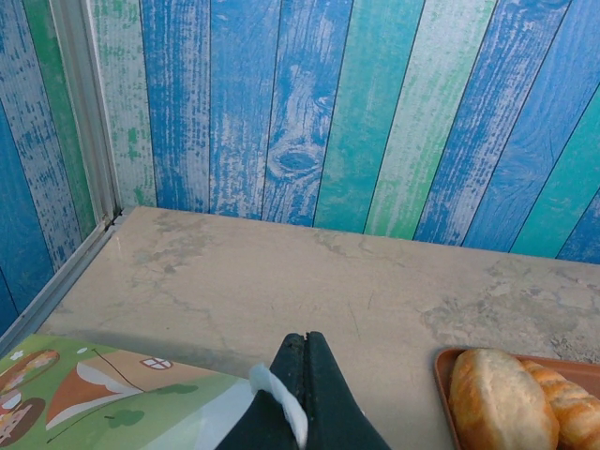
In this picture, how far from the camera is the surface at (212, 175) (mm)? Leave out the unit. 628
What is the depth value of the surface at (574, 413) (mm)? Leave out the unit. 361
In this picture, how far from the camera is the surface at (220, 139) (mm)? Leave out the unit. 593
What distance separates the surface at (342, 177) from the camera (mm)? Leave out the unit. 625
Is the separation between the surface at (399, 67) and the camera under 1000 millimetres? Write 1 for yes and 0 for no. 1
